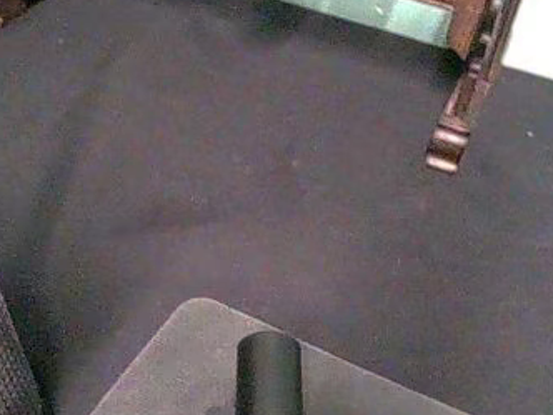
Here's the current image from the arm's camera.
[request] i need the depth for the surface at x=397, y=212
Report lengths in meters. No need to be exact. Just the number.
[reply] 0.26
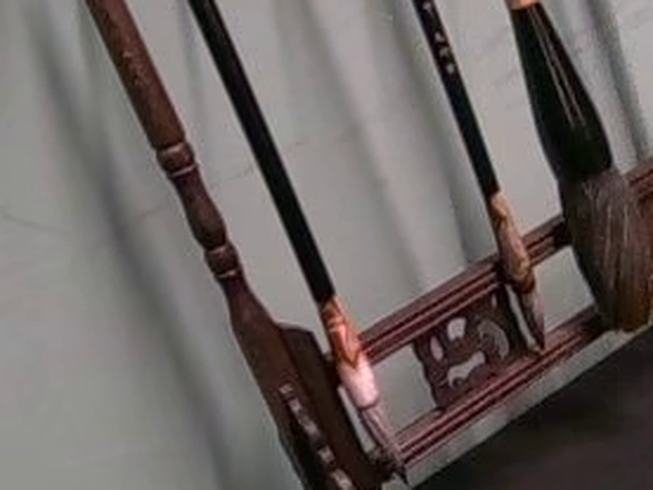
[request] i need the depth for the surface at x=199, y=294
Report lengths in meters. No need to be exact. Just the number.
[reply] 0.40
